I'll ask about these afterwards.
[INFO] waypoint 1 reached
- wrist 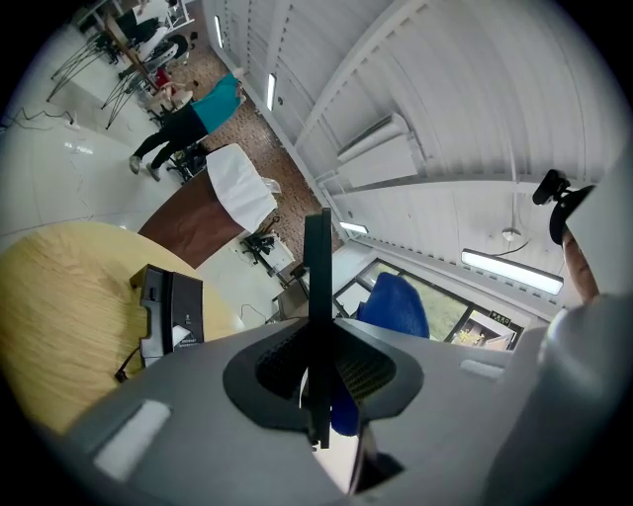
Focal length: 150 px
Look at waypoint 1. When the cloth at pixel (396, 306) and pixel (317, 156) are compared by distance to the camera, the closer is the cloth at pixel (396, 306).
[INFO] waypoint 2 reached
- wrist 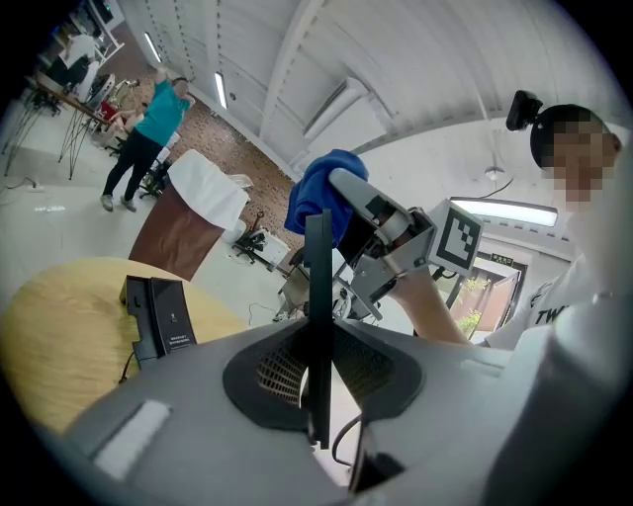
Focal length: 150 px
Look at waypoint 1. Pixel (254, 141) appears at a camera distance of 11.7 feet.
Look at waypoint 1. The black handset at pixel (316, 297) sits 0.4 feet from the camera.
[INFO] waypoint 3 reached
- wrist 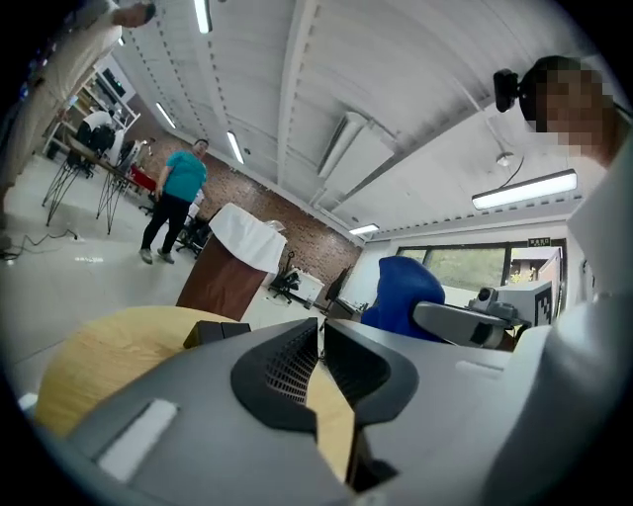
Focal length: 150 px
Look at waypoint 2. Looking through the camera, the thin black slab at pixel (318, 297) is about 0.3 feet away.
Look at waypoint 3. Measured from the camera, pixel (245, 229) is 2.4 feet away.
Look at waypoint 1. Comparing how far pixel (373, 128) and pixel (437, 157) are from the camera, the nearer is pixel (437, 157).
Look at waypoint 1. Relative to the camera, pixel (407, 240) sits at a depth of 9.6 feet.
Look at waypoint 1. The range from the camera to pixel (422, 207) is 6.8 feet.
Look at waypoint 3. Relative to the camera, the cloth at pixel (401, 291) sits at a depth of 0.4 feet.
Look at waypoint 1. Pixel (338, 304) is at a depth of 11.7 feet.
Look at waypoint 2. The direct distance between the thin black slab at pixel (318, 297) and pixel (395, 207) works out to 0.4 feet.
